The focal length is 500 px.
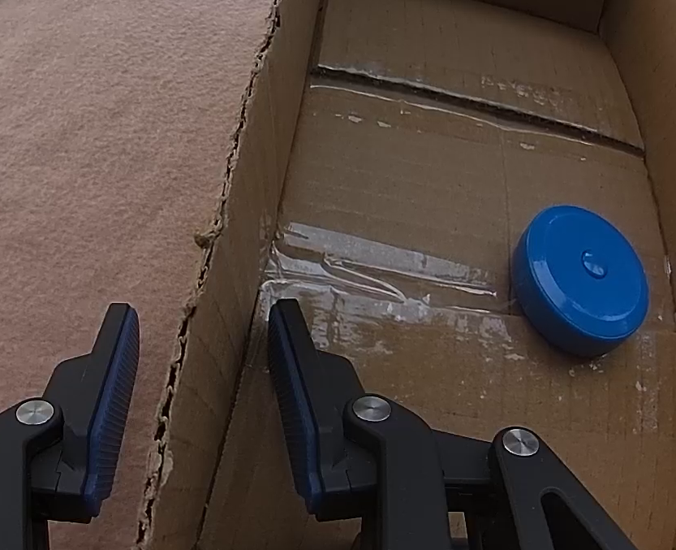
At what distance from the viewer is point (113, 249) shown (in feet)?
0.452

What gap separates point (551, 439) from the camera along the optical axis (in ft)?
0.435

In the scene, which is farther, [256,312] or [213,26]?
[213,26]

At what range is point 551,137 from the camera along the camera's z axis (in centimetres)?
18.4

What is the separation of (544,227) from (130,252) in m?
0.127

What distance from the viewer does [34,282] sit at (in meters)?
0.128

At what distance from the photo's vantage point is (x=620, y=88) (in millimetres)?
207

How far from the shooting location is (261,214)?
0.120m

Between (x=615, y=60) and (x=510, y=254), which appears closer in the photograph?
(x=510, y=254)

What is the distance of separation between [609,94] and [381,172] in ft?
0.435

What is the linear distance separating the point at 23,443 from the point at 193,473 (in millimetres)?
32

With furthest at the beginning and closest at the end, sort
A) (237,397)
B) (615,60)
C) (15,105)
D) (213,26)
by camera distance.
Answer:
(615,60) > (213,26) > (15,105) > (237,397)

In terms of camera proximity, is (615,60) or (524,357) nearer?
(524,357)

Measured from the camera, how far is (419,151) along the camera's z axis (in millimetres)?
170

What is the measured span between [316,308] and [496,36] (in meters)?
0.156

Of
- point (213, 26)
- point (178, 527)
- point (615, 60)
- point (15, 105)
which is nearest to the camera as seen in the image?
point (178, 527)

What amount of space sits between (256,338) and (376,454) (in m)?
0.060

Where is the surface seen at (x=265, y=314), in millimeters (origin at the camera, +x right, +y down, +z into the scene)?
(-19, 11, 134)

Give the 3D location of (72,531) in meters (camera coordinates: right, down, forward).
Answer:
(-0.062, 0.070, 0.104)

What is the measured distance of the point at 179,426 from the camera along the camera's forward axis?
7.1 centimetres

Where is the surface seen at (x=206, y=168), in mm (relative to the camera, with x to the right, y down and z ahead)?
(-42, -34, 155)

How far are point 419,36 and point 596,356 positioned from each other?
5.65 inches

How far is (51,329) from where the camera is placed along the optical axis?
0.407 feet
